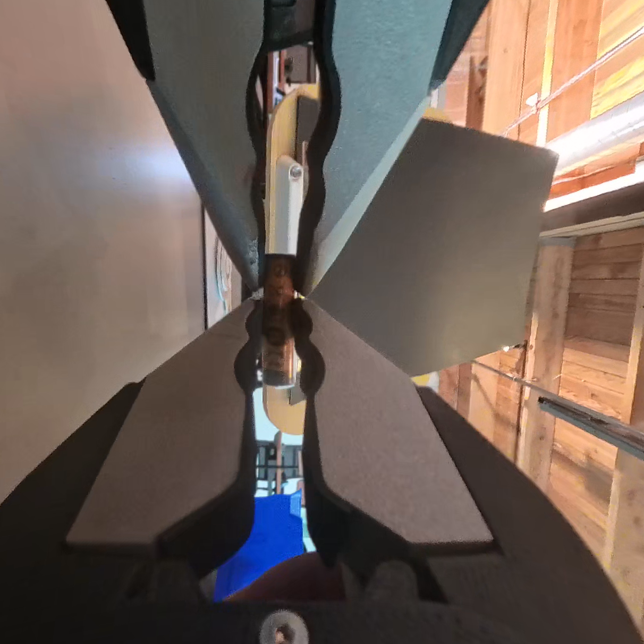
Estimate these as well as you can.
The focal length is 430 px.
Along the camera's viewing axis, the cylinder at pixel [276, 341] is 0.13 m out.
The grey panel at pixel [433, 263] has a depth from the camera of 0.52 m.
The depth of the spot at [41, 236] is 0.15 m.
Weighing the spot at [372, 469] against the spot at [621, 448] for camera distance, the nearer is the spot at [372, 469].
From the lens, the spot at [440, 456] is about 0.08 m away.
